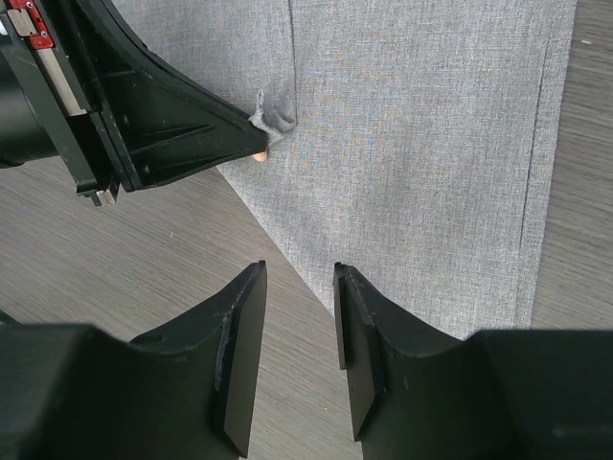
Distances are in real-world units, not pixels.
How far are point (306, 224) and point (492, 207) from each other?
0.372 feet

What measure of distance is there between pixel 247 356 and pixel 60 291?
1.128 ft

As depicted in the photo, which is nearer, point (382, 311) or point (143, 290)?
point (382, 311)

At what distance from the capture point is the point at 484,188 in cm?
20.7

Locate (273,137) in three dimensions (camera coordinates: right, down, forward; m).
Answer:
(-0.023, -0.060, 0.245)

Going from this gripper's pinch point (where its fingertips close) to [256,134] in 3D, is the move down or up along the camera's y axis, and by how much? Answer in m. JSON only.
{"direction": "up", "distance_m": 0.076}

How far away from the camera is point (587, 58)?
183 millimetres

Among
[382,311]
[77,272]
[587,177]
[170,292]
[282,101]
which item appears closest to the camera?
[382,311]

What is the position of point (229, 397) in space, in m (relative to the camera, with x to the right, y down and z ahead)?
(-0.017, 0.036, 0.081)

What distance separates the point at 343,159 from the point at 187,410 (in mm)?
195

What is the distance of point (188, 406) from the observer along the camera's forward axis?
5.9cm

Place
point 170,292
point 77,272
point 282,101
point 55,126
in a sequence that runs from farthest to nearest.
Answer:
point 77,272 > point 170,292 > point 282,101 > point 55,126

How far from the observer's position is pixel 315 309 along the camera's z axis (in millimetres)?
260

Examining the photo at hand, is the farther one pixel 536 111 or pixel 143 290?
pixel 143 290

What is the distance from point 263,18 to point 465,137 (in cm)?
14.9

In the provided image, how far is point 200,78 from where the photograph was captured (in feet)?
0.861

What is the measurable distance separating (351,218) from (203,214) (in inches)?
4.61

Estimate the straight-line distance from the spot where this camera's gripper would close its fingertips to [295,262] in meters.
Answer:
0.109

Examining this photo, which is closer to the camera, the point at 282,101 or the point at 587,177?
the point at 587,177

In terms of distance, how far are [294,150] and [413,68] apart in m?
0.087

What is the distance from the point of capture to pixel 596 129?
18.6 cm

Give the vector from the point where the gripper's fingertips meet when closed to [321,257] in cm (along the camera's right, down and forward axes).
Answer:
(1.2, 0.1, 10.1)

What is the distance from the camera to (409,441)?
0.060m

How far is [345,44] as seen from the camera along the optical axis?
225 mm

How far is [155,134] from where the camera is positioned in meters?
0.207

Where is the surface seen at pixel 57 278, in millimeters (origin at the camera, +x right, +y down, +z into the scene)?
(-244, 48, 363)

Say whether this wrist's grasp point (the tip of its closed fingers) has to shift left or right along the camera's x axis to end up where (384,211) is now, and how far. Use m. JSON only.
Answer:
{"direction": "right", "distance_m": 0.050}
